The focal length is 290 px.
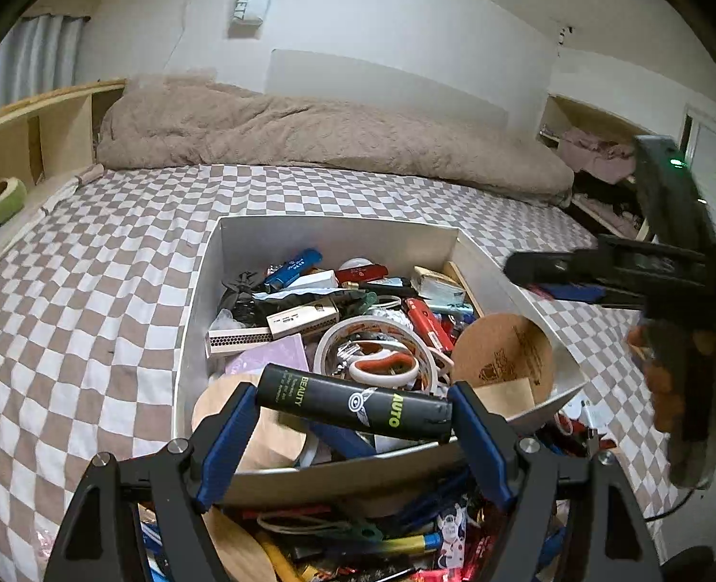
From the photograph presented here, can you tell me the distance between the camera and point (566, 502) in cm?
18.0

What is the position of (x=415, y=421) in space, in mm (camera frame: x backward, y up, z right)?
(-102, -49, 22)

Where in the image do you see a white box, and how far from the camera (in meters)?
[306, 235], 0.332 meters

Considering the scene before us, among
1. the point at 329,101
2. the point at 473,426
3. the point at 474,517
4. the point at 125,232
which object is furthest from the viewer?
the point at 329,101

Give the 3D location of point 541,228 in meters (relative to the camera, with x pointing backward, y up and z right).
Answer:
(-0.882, 0.232, 0.653)

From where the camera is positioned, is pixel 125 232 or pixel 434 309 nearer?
pixel 434 309

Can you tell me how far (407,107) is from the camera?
109.3 cm

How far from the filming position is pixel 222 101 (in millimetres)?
714

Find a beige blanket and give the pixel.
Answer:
(306, 130)

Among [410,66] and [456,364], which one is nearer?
[456,364]

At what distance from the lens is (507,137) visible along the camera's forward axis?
3.748 feet

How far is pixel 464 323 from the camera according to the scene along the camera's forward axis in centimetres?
28.1

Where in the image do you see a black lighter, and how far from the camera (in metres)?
[354,404], 0.107 metres

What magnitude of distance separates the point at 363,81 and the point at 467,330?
116.3 centimetres

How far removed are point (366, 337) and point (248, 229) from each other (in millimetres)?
184

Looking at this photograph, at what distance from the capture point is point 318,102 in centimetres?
88.6

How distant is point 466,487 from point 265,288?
10.08 inches

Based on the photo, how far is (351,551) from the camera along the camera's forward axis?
0.139 meters

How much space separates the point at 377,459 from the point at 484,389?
8.1 centimetres

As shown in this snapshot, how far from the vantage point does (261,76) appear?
86.7 cm
